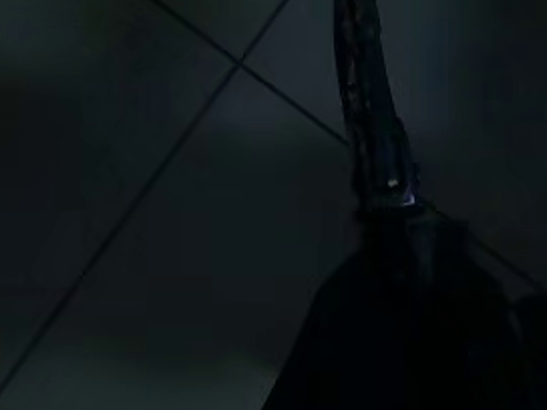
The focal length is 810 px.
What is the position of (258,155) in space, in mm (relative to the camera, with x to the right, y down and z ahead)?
(-10, -37, 597)

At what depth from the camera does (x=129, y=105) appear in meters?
0.594

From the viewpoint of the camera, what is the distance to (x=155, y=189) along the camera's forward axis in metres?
0.603

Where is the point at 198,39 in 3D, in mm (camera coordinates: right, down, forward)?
(-54, -120, 585)

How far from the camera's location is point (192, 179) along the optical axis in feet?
1.973

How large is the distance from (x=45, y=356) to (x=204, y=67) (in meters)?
0.247

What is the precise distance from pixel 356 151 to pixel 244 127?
1.647 feet

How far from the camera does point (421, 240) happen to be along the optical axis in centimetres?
9.4

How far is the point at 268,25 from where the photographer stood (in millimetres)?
581

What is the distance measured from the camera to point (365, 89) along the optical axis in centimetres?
9.7

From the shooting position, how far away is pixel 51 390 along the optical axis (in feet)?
2.048

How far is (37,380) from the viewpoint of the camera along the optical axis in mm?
624

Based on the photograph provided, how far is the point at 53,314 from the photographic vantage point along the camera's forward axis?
617 millimetres

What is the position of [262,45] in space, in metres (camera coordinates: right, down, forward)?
(-0.007, -0.116, 0.583)
